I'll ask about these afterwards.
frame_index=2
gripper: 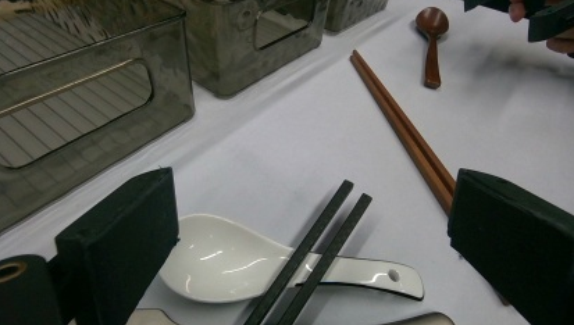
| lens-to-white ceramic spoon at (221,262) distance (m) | 0.145 |
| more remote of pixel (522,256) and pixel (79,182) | pixel (79,182) |
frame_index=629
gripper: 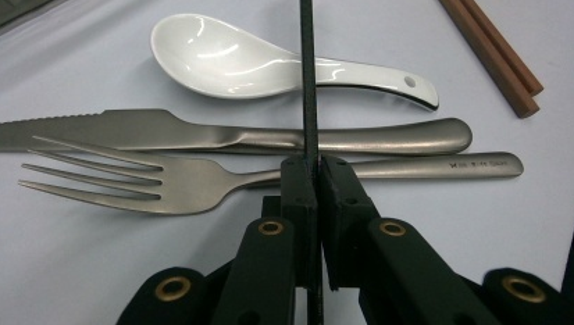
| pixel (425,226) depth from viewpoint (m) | 0.120 |
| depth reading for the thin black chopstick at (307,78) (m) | 0.119 |
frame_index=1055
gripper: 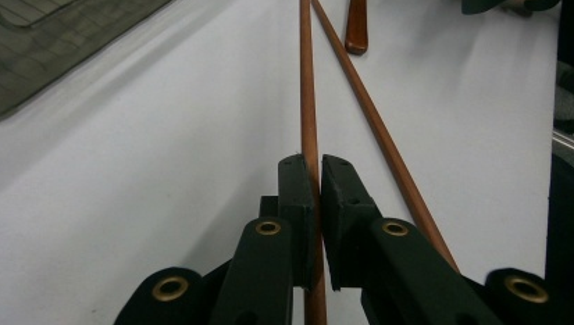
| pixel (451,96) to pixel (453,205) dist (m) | 0.080 |
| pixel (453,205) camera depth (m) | 0.157 |
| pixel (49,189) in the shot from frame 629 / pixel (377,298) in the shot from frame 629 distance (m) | 0.119 |
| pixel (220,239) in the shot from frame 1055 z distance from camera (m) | 0.132 |
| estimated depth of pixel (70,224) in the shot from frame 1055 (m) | 0.126 |
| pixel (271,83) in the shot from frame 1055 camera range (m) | 0.181 |
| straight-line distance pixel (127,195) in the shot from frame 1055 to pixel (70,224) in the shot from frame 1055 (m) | 0.024 |
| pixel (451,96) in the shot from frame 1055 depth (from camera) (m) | 0.197 |
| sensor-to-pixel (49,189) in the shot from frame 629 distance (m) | 0.111 |
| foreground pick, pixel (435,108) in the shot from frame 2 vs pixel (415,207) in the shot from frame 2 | pixel (415,207) in the shot from frame 2 |
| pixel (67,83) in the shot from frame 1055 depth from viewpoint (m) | 0.161 |
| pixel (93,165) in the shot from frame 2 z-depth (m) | 0.177 |
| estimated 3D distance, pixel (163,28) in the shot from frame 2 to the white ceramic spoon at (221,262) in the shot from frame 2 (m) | 0.131 |
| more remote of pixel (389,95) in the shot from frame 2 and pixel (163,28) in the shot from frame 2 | pixel (389,95) in the shot from frame 2 |
